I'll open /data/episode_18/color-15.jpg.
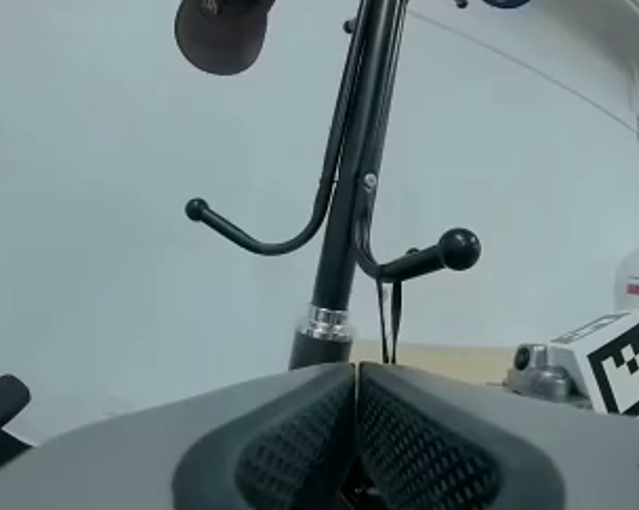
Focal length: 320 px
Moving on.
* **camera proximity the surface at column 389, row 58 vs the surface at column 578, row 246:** surface at column 389, row 58
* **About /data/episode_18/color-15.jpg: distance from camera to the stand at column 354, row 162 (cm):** 26
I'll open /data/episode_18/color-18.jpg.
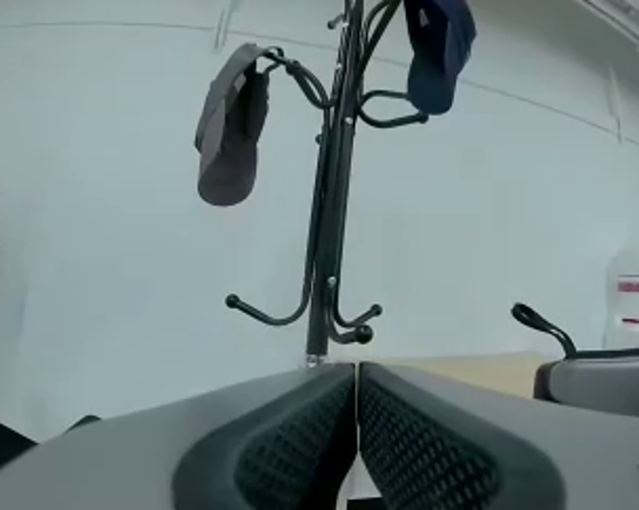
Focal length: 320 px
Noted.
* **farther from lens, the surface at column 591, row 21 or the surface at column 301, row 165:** surface at column 591, row 21
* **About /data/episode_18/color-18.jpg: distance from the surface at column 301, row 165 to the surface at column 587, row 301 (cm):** 184
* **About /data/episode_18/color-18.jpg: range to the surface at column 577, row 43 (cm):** 162
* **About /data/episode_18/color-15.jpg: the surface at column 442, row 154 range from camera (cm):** 123
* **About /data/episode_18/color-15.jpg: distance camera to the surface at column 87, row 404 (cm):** 101
